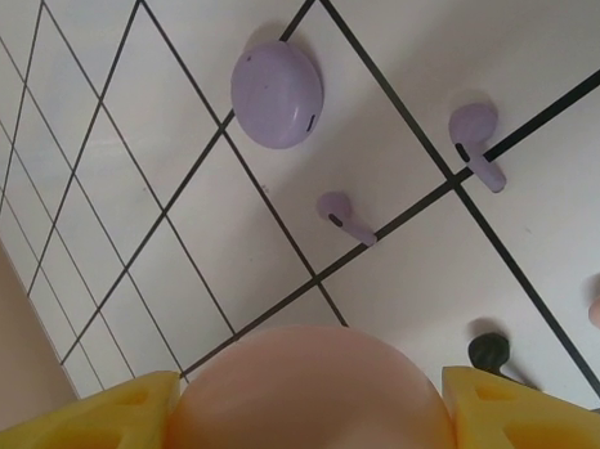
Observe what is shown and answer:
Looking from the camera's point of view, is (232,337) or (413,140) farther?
(232,337)

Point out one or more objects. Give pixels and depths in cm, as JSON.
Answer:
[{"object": "lilac case", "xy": [277, 94], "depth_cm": 22.2}]

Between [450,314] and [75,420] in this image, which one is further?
[450,314]

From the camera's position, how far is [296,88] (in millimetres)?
217

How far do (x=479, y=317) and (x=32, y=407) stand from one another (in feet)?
2.14

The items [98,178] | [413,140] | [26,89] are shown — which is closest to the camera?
[413,140]

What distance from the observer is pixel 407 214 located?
0.22 metres

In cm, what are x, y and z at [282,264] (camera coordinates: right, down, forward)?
(-1.0, 2.2, 28.6)

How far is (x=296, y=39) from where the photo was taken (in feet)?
0.76

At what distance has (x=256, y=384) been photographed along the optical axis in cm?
8.0

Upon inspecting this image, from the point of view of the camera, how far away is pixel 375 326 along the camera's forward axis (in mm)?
252

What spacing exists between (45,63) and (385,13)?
33.8cm

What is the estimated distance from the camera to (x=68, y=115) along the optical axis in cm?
42.0

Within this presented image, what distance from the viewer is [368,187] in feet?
0.75

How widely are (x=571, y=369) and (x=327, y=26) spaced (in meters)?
0.17

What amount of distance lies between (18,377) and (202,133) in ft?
1.80

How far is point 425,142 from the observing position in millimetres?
202

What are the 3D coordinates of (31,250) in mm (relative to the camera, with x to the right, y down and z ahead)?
(-317, 30, 598)
